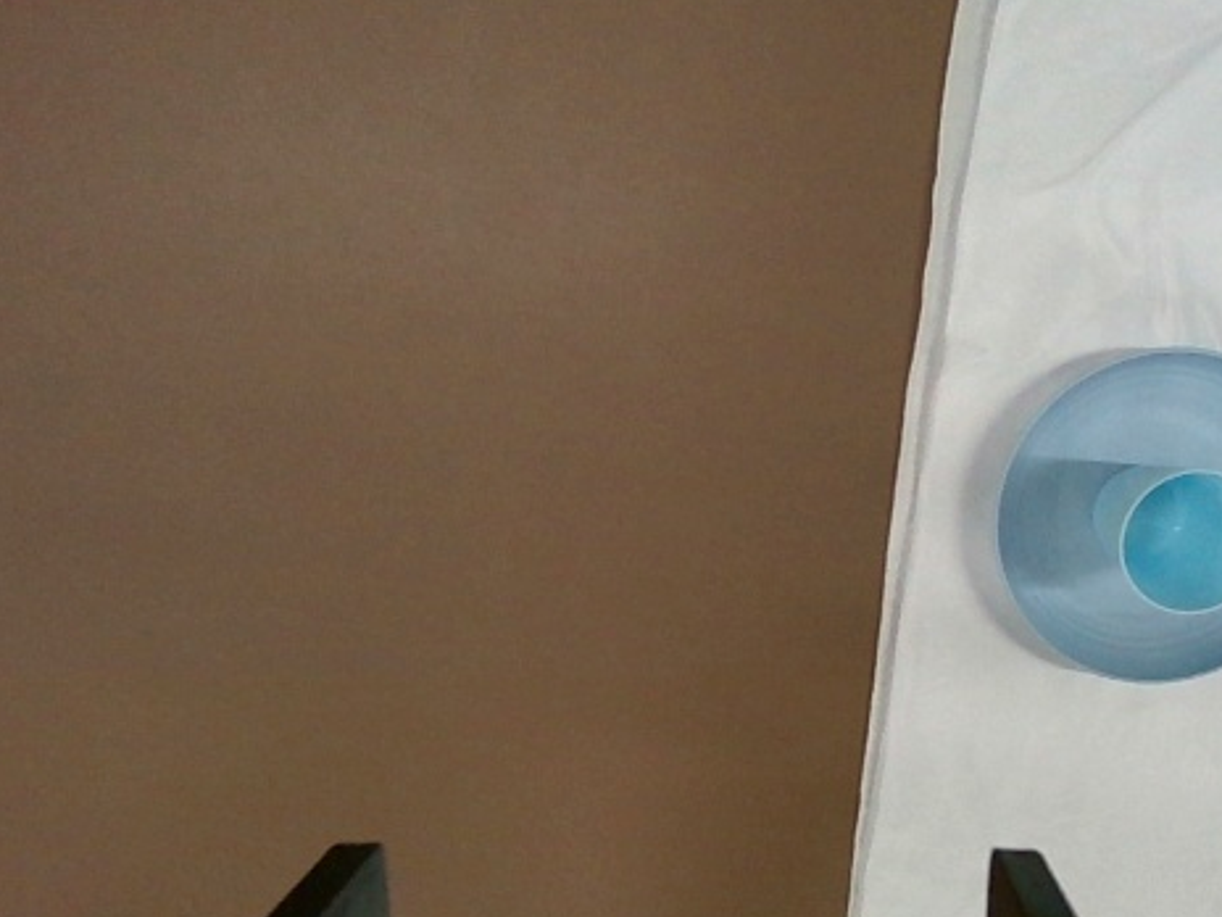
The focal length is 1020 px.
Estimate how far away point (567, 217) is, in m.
0.584
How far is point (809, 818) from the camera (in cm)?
65.0
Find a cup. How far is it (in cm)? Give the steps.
Location: (1183, 530)
Endpoints: (1181, 467), (1181, 612)
Size in pixels = 612 - 467 = 145 px
Physical size: about 8.0 cm
Depth = focal length * physical size / size in pixels = 1020 * 8.0 / 145 = 56.3 cm
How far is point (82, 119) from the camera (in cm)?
57.6
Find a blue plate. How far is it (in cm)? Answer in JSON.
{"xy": [1168, 407], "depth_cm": 59.6}
